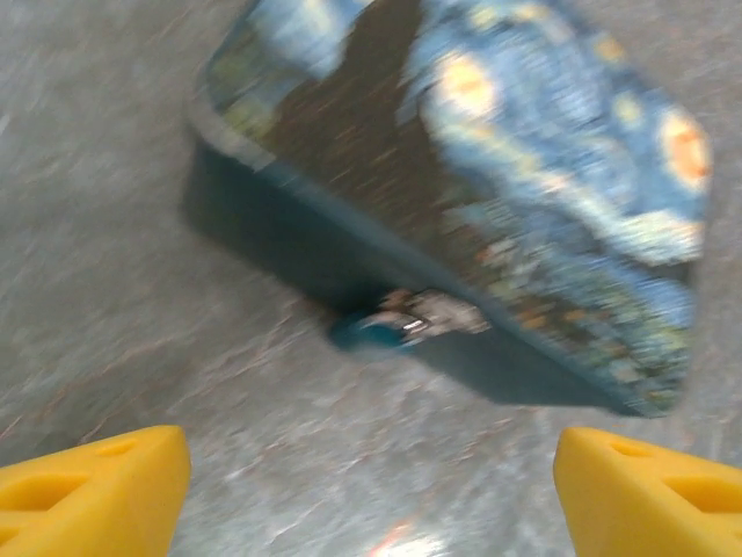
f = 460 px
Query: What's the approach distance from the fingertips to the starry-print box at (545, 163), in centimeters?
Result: 7.7
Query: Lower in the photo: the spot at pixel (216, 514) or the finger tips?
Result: The spot at pixel (216, 514).
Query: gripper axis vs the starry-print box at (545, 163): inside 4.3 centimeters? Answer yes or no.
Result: No.
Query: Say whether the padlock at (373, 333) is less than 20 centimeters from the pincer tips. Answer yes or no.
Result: Yes.
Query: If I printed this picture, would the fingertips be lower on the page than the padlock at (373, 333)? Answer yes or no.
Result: Yes.
